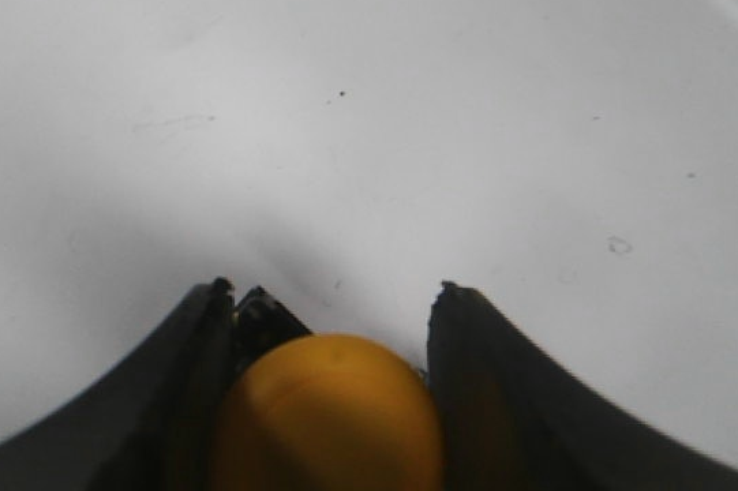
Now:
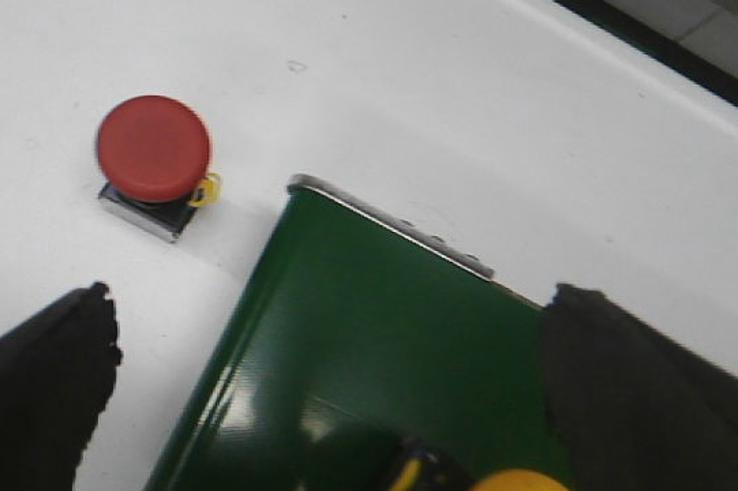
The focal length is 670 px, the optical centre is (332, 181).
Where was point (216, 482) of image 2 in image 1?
out of view
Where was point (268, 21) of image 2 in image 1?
[589, 174]
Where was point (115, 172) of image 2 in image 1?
out of view
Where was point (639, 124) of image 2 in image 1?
out of view
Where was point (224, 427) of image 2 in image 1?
out of view
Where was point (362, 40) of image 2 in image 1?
[706, 212]
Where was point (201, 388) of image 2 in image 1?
out of view
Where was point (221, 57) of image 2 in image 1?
[525, 227]
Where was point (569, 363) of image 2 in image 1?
on the gripper
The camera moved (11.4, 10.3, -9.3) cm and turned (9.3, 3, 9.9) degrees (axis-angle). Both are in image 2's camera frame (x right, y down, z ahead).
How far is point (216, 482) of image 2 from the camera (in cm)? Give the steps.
In image 1: out of view, so can't triangulate
Depth by eye ≈ 21.0 cm
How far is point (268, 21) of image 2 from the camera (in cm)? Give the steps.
In image 1: (589, 174)
Lens distortion: small
With the camera's turn undone = (589, 174) rotated by (-9.3, -3, -9.9) degrees = (555, 241)
Parallax in x = 555 - 268 = 287 px
Pixels from centre = 555 - 332 = 223 px
Depth = (focal length · move right - pixels from centre · move ahead) / parallax = (670 · 11.4 - 223 · (-9.3)) / 287 = (7638 - (-2073.9)) / 287 = 9711.9 / 287 = 33.8 cm
